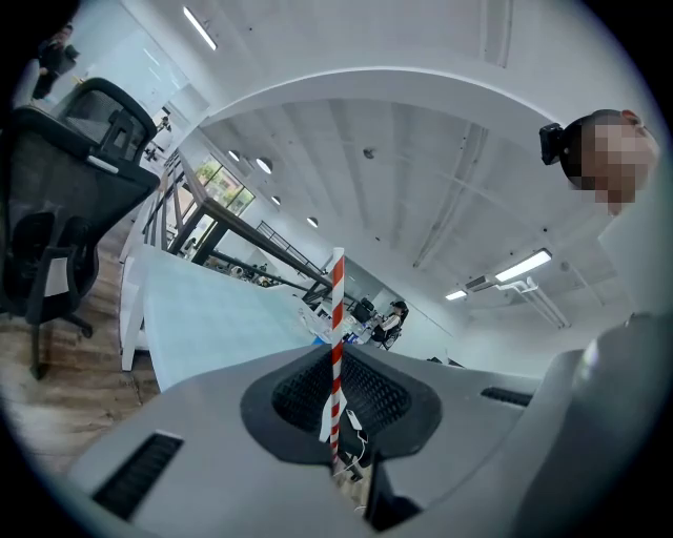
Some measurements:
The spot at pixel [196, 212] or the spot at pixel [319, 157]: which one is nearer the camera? The spot at pixel [196, 212].
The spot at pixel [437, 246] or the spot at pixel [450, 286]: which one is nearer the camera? The spot at pixel [437, 246].
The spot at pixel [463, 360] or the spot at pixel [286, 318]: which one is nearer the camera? The spot at pixel [286, 318].
